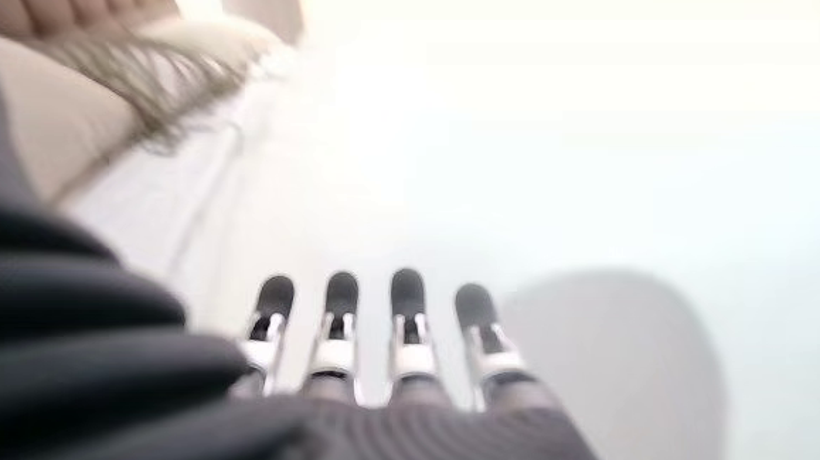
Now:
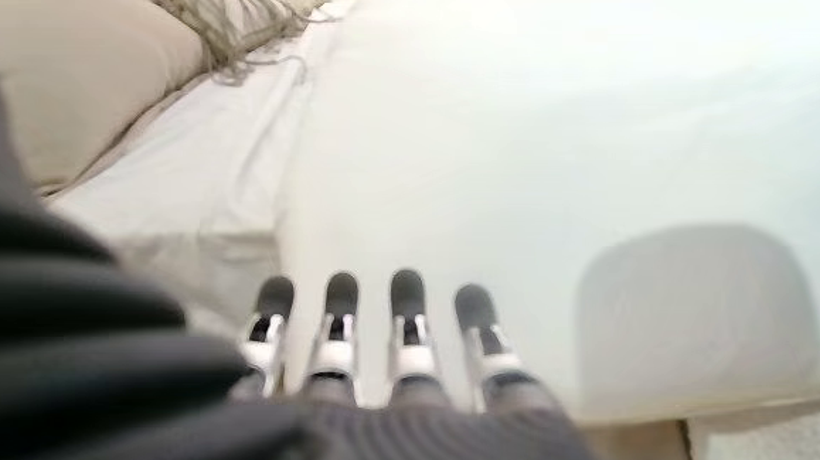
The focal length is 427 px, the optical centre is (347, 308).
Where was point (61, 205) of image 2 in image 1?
out of view
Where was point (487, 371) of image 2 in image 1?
on the gripper
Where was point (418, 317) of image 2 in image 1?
on the gripper
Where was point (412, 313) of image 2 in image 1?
on the gripper
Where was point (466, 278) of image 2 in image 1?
hidden
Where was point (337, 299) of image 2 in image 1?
on the gripper
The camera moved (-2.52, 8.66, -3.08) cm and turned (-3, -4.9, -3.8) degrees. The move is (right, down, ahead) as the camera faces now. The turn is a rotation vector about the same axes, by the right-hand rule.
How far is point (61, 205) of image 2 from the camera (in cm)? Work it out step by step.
Match in image 1: out of view, so can't triangulate
Depth by eye ≈ 51.1 cm
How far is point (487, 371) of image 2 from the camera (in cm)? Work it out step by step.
Match in image 1: it moves with the camera, so can't triangulate
Depth by eye ≈ 9.4 cm
